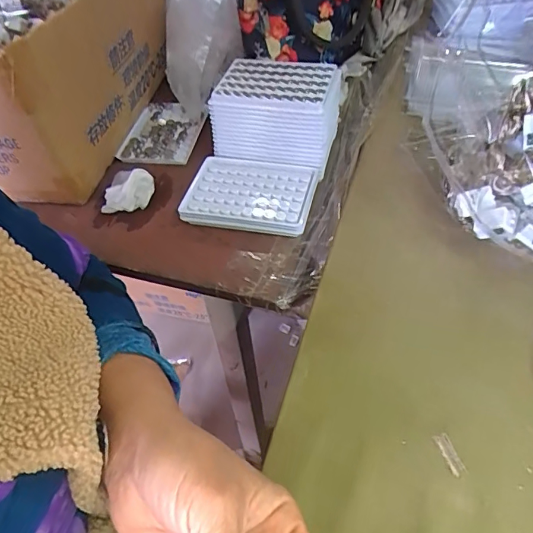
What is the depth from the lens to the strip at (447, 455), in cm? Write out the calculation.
Opposite edges: (437, 434), (460, 476)
Actual size across the view ~ 2.9 cm
Size in the image = sqrt((460 - 437)**2 + (476 - 434)**2) = 48 px
Focal length ~ 460 px
Depth = focal length * actual size / size in the image = 460 * 2.9 / 48 = 27.8 cm
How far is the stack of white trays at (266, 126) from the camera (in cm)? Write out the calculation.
Opposite edges: (209, 113), (339, 113)
Actual size across the view ~ 14.4 cm
Size in the image = 339 - 209 = 130 px
Depth = focal length * actual size / size in the image = 460 * 14.4 / 130 = 51.0 cm
